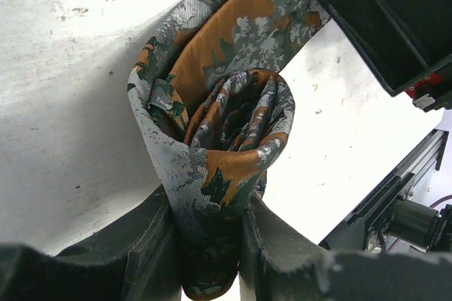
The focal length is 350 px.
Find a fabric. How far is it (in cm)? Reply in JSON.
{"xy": [212, 102], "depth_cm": 15.1}
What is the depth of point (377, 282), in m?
0.031
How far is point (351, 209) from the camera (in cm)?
41.6
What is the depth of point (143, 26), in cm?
14.3
